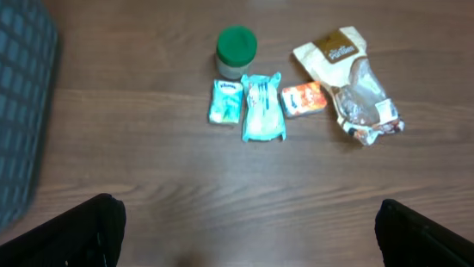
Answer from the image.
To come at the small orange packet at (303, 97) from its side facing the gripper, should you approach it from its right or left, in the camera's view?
Left.
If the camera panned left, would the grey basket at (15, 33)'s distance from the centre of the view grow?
No.
